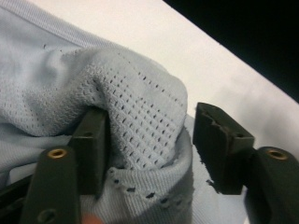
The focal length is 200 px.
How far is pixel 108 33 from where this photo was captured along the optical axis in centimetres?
28.7

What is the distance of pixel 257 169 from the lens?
2.77 inches

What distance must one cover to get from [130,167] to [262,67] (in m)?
0.591

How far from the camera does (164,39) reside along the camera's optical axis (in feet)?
1.115

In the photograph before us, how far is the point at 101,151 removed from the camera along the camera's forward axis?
76 millimetres

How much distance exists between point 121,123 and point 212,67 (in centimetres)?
30.5

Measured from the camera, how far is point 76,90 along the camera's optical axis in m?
0.089

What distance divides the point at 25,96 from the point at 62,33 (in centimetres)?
4.5

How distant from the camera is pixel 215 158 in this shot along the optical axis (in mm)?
86

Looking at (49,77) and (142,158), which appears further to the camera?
(49,77)

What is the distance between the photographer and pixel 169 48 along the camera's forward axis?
0.331 meters

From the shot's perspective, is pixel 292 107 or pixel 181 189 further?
pixel 292 107

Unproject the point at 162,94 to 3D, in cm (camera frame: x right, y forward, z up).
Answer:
(0.5, 8.5, 0.7)

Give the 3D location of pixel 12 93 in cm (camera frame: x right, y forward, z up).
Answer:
(-7.1, 9.9, 1.0)

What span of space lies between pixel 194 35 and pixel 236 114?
0.177 meters

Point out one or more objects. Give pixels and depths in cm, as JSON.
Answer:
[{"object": "light-blue garment", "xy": [142, 121], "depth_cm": 8.1}]

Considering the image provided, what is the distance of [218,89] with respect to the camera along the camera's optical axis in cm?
32.2

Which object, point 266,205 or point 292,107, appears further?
point 292,107
